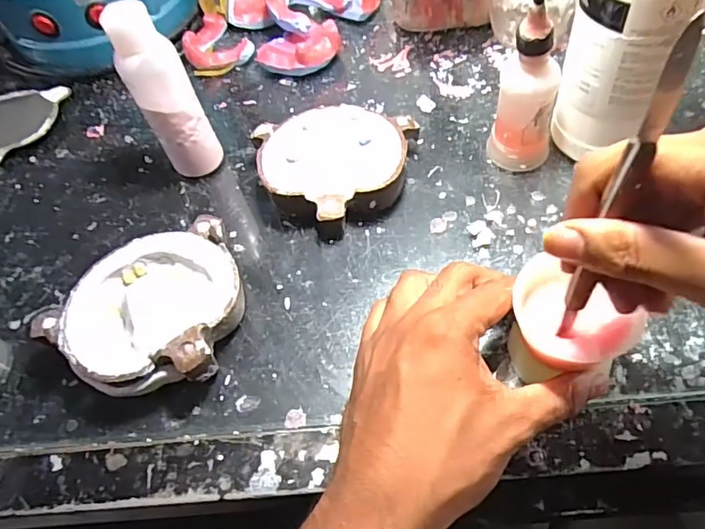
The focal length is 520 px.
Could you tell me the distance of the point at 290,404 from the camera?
0.964 ft

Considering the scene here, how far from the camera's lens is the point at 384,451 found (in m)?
0.221

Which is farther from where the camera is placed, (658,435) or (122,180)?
(122,180)

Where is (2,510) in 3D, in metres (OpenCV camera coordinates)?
(-0.178, 0.126, 0.285)

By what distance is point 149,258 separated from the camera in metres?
0.335

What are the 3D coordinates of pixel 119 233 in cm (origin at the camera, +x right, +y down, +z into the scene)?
(-16.1, -2.2, 37.9)

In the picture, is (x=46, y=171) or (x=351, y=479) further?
(x=46, y=171)

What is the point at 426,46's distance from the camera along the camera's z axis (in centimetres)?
45.6

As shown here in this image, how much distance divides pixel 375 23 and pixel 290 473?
0.399 metres

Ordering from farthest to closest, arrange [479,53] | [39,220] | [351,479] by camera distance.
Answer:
1. [479,53]
2. [39,220]
3. [351,479]

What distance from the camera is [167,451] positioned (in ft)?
0.955

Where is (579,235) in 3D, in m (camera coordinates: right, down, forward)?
(0.085, -0.011, 0.189)

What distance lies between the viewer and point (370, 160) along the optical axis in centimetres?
34.8

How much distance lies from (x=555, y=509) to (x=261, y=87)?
405 mm

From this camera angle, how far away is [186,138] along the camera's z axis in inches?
14.52

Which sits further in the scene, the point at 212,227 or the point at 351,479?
the point at 212,227

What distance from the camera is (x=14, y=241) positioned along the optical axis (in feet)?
1.270

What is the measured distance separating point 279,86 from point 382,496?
0.351 metres

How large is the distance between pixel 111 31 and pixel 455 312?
9.95 inches

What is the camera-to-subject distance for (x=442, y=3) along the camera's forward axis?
44.8 cm

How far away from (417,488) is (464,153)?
0.249m

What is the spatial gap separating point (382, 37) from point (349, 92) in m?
0.077

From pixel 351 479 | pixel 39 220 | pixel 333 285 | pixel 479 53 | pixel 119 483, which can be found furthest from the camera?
pixel 479 53
